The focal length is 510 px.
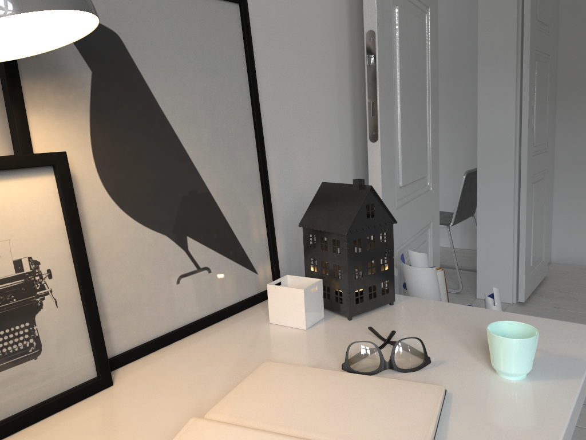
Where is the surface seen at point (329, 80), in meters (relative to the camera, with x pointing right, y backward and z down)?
(0.10, -1.36, -0.37)

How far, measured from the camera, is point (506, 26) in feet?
9.35

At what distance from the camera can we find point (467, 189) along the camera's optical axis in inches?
132

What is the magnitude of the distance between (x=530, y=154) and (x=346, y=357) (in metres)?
2.64

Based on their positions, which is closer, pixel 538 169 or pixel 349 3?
pixel 349 3

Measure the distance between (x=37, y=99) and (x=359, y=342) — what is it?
56 centimetres

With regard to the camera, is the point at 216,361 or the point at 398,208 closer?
the point at 216,361

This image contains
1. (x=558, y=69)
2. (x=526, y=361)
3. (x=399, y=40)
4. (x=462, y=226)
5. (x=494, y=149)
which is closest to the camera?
(x=526, y=361)

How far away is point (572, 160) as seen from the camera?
377 cm

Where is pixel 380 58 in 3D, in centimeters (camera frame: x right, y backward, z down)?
(22, -125, -39)

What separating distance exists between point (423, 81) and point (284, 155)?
2.16 ft

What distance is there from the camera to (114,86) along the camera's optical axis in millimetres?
784

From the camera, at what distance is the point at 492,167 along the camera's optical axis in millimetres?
3027

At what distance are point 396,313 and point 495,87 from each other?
242 centimetres

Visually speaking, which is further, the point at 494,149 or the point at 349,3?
the point at 494,149

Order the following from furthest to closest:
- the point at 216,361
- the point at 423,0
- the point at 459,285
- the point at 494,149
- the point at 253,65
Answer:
the point at 459,285 > the point at 494,149 > the point at 423,0 > the point at 253,65 > the point at 216,361

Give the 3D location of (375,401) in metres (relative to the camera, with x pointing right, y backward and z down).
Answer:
(0.10, -0.62, 0.22)

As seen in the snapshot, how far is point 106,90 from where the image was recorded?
30.4 inches

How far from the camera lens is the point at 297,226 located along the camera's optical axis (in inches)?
50.5

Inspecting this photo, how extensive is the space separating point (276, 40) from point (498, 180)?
2240mm

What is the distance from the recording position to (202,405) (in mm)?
655

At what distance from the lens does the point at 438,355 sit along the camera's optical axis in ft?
2.49

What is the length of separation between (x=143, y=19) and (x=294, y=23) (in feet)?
1.61
